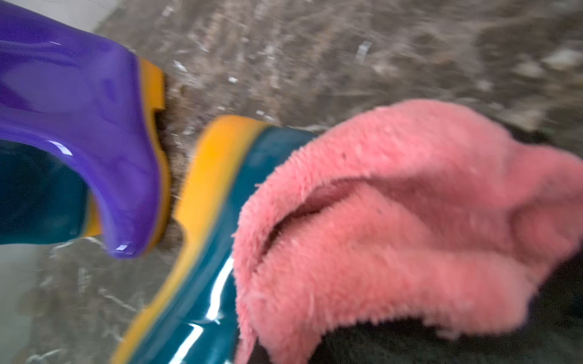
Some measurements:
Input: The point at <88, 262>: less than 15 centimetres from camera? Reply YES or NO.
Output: NO
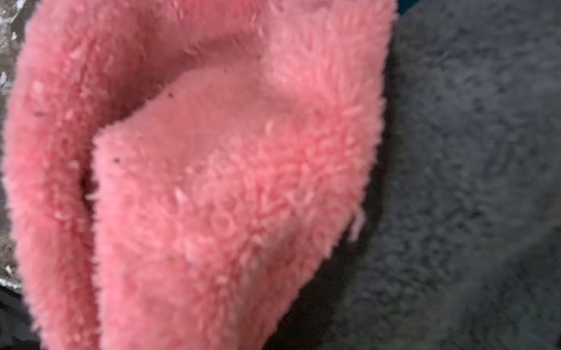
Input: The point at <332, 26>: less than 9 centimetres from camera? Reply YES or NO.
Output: YES
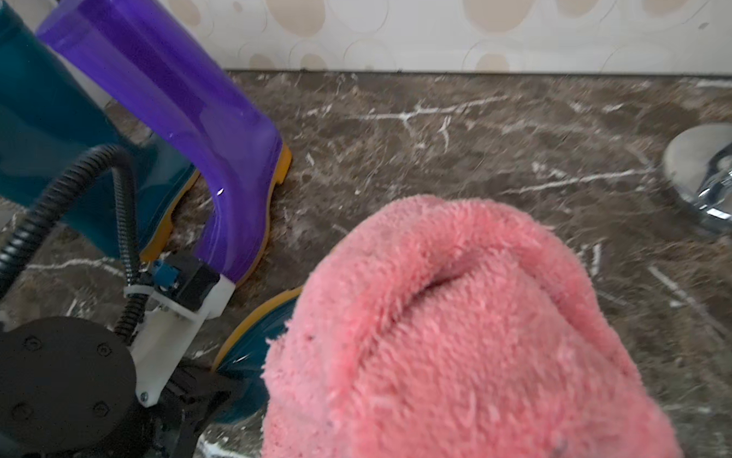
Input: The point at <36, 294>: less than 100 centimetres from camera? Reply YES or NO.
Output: YES
